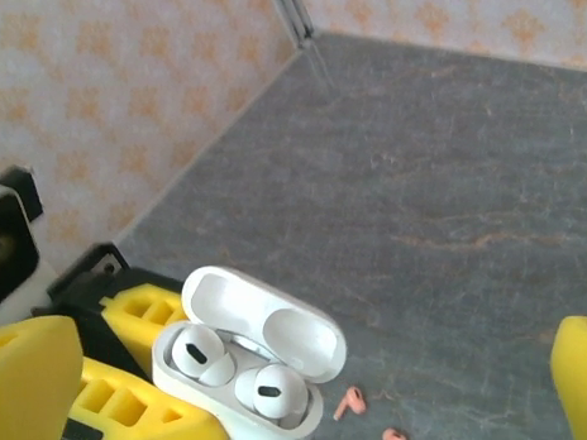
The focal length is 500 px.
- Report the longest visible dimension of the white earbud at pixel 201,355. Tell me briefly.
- The estimated length of the white earbud at pixel 201,355 is 2.1 centimetres.
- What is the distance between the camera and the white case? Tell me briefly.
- The white case is at a depth of 16.7 centimetres.
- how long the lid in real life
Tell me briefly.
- Judging from the image, the lid is about 6.1 centimetres long.
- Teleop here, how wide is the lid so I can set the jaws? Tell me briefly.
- The physical width of the lid comes out to 1.8 centimetres.
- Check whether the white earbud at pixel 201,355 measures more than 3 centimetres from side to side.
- nope
